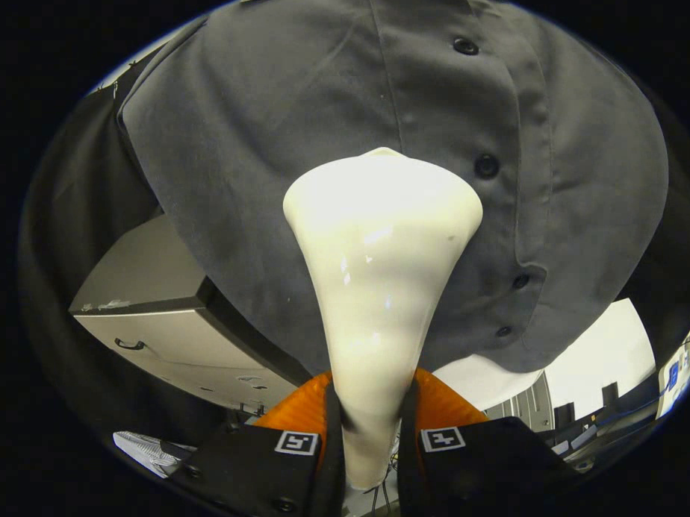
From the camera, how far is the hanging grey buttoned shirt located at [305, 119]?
about 110 mm
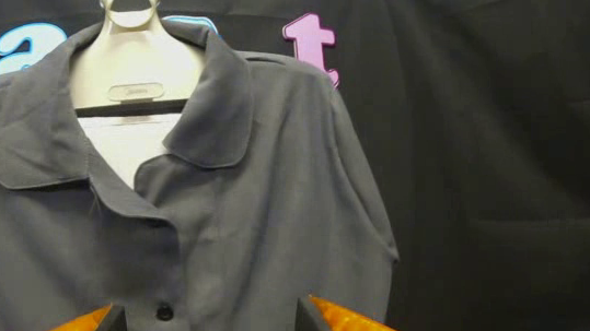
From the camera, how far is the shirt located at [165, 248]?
about 257 mm
